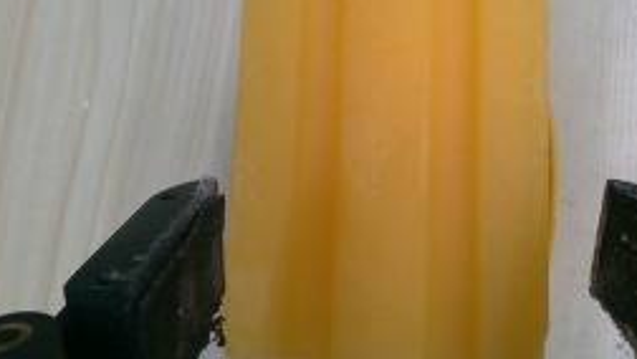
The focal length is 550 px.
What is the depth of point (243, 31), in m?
0.129
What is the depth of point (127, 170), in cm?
22.3
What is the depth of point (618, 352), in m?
0.186
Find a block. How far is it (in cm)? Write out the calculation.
Pixel: (395, 130)
Endpoints: (236, 135), (554, 151)
Size in the image = √((554 − 236)² + (151 − 135)²) = 318 px
Real size ≈ 7.0 cm
Distance from the camera = focal length × real size ÷ size in the image = 550 × 7.0 ÷ 318 = 12.1 cm
